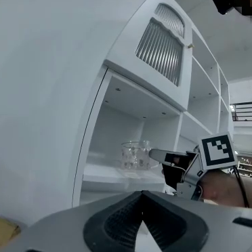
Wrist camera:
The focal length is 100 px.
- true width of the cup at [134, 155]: 7.5 cm
